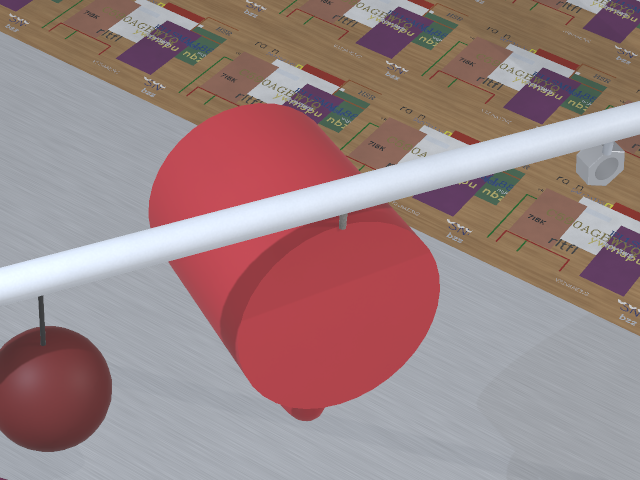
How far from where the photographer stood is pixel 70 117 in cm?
114.6

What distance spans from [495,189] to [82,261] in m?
1.820

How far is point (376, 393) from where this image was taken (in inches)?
38.55

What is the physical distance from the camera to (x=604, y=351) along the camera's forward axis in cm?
101.6

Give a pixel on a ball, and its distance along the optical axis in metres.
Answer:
(52, 389), 0.573 metres

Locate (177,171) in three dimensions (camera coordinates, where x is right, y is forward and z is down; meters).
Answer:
(-0.054, 0.666, -0.026)

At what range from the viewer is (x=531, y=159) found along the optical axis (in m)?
0.623

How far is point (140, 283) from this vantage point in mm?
1033

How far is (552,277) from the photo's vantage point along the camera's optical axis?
2227mm

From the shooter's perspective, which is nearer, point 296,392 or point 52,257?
point 52,257

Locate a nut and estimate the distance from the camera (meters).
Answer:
(599,164), 0.664 meters

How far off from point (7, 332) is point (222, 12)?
1671 millimetres

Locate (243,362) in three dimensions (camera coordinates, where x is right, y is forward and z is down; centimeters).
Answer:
(-2.7, 62.3, 4.4)

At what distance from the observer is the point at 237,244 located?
623 millimetres

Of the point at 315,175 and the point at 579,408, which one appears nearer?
the point at 315,175

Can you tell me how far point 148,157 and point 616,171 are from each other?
51.4cm

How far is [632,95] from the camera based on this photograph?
2.531 metres

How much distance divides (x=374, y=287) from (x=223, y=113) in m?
0.097

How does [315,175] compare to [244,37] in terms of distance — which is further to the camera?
[244,37]
